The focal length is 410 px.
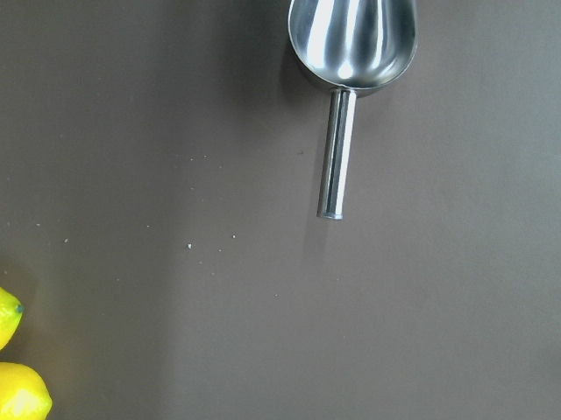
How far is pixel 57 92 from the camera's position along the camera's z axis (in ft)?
1.040

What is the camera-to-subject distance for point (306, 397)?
350 mm

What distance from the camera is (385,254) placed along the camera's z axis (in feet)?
1.143

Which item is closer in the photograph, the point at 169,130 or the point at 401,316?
the point at 169,130

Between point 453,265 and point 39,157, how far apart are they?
35.5 cm

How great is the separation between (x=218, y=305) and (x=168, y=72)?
195 mm

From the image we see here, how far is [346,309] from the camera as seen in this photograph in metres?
0.349

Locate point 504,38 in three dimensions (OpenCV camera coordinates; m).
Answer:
(0.190, -0.146, 0.345)

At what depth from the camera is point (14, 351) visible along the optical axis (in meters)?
0.327

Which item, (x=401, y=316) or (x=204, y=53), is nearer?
(x=204, y=53)

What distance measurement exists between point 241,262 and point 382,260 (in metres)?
0.121

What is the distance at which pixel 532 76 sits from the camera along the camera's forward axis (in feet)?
1.147

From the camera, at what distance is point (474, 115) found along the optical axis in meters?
0.347

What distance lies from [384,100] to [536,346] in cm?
26.3

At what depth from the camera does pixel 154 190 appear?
0.328 m

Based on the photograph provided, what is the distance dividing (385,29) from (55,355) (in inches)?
14.52

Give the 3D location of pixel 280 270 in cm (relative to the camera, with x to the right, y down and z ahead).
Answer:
(-0.1, 5.2, 34.2)

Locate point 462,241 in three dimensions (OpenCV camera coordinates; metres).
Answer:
(0.158, 0.028, 0.354)

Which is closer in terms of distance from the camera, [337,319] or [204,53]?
[204,53]

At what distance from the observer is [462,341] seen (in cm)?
36.0

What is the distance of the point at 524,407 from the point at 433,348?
0.350ft
